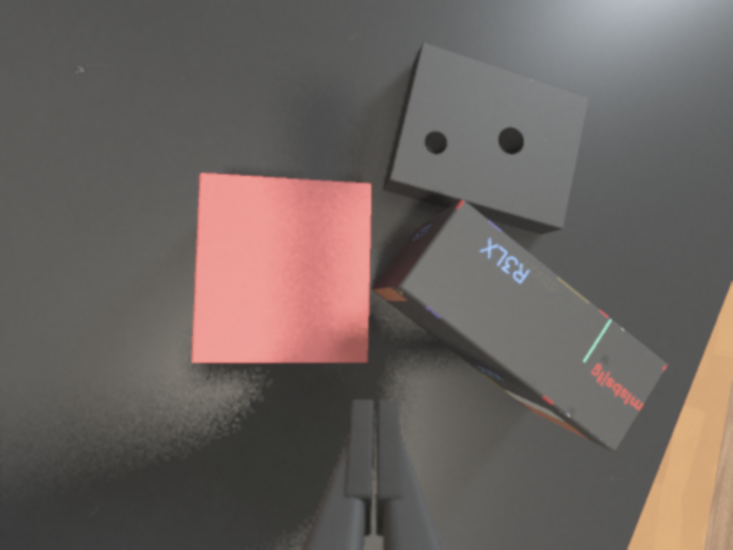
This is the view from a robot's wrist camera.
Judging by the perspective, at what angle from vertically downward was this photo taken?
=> 9°.
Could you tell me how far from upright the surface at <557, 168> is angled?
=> 90°.
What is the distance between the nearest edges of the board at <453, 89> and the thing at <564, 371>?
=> 14 millimeters.
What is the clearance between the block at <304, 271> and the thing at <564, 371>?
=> 8 millimeters.
